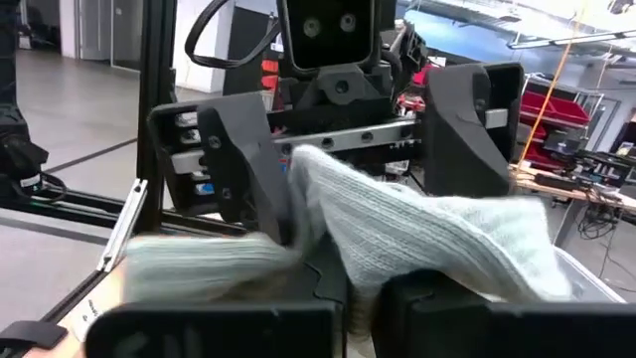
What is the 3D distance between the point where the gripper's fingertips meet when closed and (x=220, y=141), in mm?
71

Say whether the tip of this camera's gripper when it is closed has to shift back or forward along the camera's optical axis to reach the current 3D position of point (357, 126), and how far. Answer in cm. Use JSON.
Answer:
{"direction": "forward", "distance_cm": 5.9}

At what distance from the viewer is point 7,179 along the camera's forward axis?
1.768 feet

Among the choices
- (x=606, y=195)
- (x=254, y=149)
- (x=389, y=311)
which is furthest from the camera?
(x=606, y=195)

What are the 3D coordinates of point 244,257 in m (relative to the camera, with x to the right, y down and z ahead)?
(-0.021, 0.022, 0.091)

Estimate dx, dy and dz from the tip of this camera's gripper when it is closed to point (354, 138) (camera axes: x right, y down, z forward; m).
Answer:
(0.007, -0.040, 0.052)

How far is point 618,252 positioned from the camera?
332.5 cm

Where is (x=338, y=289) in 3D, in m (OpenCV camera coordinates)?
(0.004, 0.021, 0.062)

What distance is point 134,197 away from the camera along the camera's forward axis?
1.722 ft

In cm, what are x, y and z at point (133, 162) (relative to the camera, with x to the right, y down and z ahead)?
(-165.0, -16.2, 283.8)

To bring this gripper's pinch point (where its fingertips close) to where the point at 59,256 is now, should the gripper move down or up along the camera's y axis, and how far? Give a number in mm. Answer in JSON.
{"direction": "down", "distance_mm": 365}

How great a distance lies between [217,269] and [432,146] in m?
0.099

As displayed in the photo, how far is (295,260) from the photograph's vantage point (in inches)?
3.53

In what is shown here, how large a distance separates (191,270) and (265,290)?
2.2 cm

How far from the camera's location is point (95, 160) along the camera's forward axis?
2699 mm

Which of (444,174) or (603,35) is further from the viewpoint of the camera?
(603,35)

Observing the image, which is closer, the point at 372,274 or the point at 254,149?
the point at 372,274

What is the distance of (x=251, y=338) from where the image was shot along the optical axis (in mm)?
36

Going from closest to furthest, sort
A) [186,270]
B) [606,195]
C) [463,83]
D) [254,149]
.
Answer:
[186,270], [254,149], [463,83], [606,195]

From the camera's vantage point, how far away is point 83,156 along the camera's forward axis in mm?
2661

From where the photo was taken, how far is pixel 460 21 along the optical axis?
446.1 centimetres

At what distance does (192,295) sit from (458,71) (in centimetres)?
13.9

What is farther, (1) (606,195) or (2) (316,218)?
(1) (606,195)

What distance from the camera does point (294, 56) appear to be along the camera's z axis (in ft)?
0.551

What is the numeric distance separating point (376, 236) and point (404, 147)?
0.107 meters

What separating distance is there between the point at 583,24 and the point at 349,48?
18.341ft

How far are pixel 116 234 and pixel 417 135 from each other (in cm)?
50.8
